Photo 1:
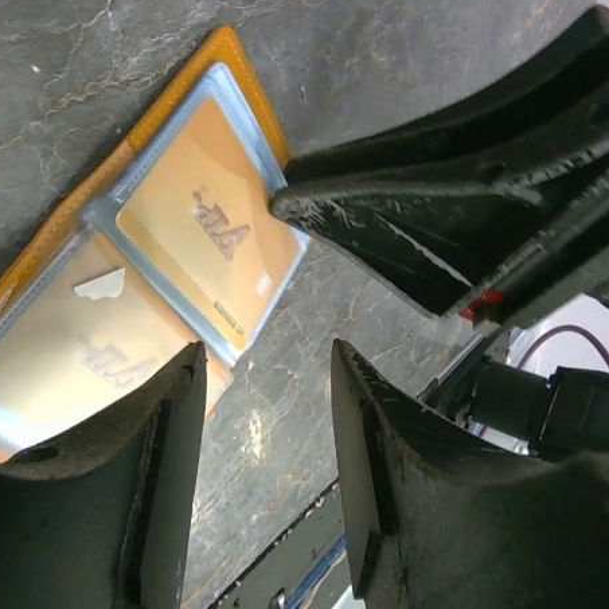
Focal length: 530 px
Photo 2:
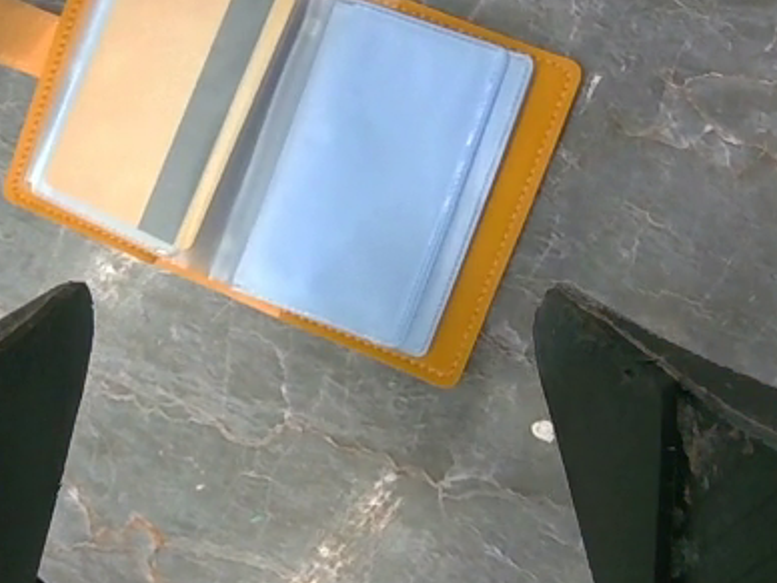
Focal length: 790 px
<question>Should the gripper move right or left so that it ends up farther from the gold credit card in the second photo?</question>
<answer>right</answer>
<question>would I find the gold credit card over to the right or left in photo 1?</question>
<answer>left</answer>
